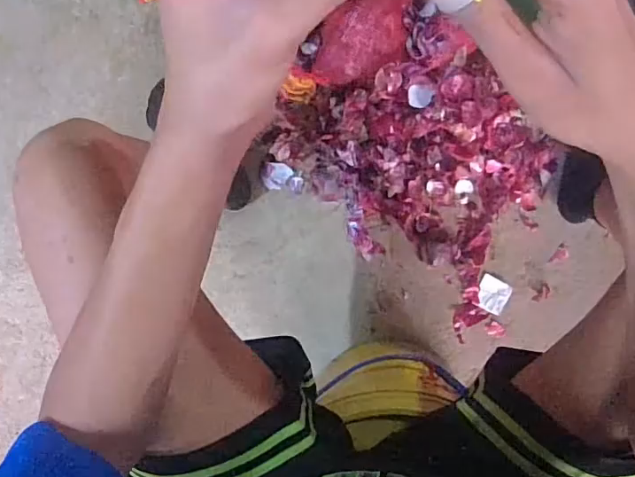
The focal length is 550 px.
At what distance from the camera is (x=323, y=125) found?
80.9 cm

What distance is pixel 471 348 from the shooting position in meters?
0.827

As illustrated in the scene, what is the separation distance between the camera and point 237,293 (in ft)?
2.843

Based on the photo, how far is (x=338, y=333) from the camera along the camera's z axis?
0.862m

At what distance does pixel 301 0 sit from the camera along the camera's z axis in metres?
0.203

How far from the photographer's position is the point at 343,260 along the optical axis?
0.838 meters

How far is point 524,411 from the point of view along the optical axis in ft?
1.358

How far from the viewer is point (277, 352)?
522mm
